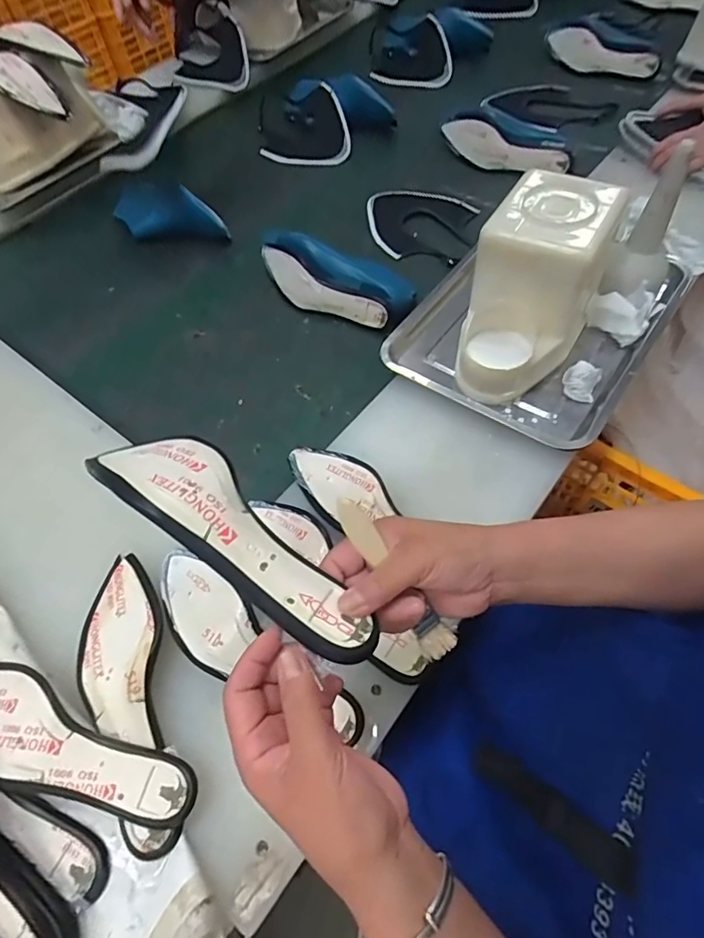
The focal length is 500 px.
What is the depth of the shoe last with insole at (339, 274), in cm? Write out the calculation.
Endpoints: (261, 248), (413, 308)
Real size ≈ 25.9 cm
Apparent size = √((413 - 261)² + (308 - 248)²) = 163 px
Depth = focal length · real size / apparent size = 500 · 25.9 / 163 = 79.4 cm
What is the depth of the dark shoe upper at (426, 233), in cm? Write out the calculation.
Endpoints: (366, 203), (484, 218)
Real size ≈ 21.4 cm
Apparent size = √((484 - 366)² + (218 - 203)²) = 119 px
Depth = focal length · real size / apparent size = 500 · 21.4 / 119 = 89.9 cm
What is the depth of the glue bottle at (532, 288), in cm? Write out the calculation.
Endpoints: (568, 174), (491, 405)
Real size ≈ 29.4 cm
Apparent size = √((568 - 491)² + (405 - 174)²) = 243 px
Depth = focal length · real size / apparent size = 500 · 29.4 / 243 = 60.5 cm
